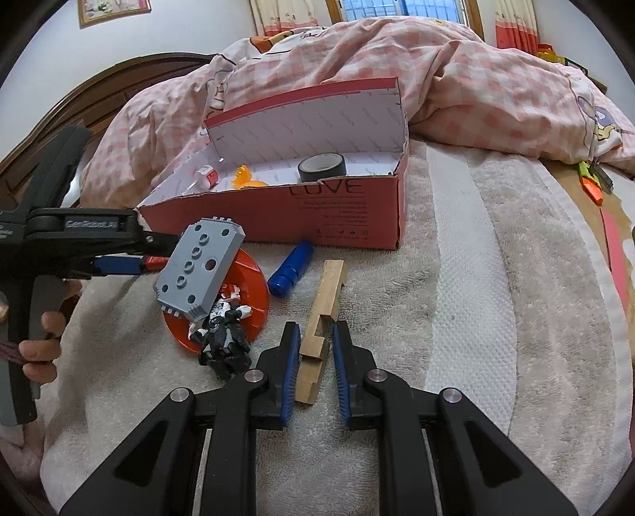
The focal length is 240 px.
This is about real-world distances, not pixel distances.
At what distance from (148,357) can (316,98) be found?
298 millimetres

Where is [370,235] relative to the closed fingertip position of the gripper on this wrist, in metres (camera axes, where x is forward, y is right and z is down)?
(0.019, 0.032, -0.056)

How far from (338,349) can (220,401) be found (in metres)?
0.050

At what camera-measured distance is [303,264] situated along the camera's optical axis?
15.2 cm

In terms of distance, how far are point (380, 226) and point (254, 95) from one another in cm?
27.9

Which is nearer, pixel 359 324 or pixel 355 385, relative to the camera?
pixel 355 385

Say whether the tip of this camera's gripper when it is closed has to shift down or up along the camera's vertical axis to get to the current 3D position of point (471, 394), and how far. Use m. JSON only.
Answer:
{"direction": "down", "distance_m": 0.021}

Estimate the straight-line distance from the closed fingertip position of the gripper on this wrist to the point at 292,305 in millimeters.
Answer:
24

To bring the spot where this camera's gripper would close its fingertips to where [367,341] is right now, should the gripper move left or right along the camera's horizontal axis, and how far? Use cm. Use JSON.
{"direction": "right", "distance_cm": 2.3}

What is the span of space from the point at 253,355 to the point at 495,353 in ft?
0.417

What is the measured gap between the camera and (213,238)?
0.452ft

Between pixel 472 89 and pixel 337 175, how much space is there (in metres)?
0.187

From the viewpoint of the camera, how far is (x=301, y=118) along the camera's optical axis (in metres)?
0.256

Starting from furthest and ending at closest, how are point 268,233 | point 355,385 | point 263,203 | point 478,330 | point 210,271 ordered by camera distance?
point 268,233 > point 263,203 > point 210,271 > point 478,330 > point 355,385

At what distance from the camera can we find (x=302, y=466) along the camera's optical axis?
8.0cm

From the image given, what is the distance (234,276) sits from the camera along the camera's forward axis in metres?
0.139

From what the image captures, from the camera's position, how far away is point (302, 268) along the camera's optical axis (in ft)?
0.495

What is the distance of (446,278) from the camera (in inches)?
4.94

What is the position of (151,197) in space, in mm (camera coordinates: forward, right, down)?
(237, -202, -84)

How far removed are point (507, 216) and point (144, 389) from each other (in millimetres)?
290

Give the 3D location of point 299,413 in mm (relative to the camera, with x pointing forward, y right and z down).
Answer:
(98, -9, 68)

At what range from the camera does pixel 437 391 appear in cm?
9.0

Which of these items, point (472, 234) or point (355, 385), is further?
point (472, 234)

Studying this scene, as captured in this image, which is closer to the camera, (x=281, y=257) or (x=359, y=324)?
(x=359, y=324)

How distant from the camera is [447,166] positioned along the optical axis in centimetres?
21.1

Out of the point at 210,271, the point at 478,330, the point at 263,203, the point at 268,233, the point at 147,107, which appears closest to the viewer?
the point at 478,330

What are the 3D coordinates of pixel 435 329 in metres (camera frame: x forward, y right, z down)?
(0.109, 0.059, 0.031)
